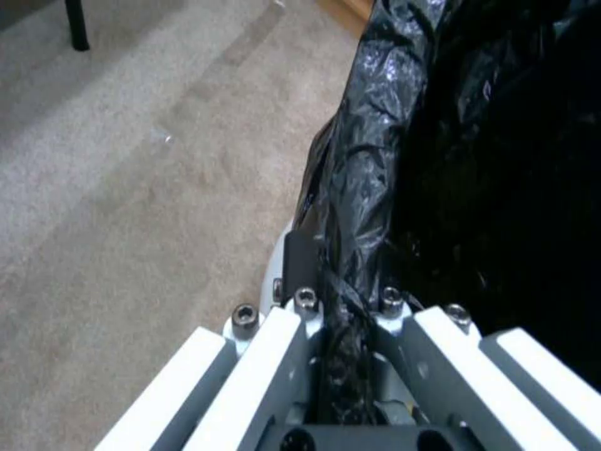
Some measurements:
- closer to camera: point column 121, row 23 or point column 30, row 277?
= point column 30, row 277
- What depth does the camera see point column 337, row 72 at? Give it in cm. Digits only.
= 88.0
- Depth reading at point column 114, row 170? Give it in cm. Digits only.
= 51.7
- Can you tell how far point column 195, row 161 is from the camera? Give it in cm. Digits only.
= 58.3
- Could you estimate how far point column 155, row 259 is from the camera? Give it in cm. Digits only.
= 48.2
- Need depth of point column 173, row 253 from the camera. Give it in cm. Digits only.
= 49.8
